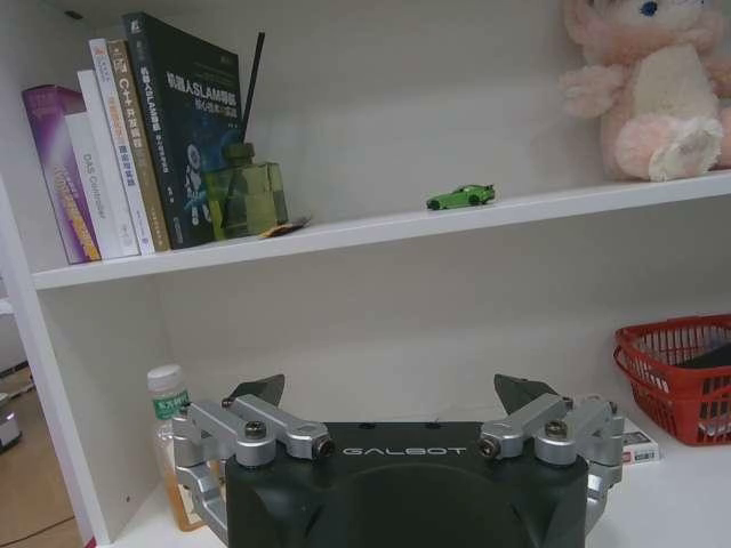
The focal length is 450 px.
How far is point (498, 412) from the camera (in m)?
0.726
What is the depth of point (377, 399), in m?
0.756
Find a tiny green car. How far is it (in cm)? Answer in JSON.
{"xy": [460, 198], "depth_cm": 52.6}
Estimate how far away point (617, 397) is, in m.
0.704
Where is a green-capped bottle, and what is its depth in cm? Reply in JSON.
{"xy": [170, 400], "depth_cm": 54.2}
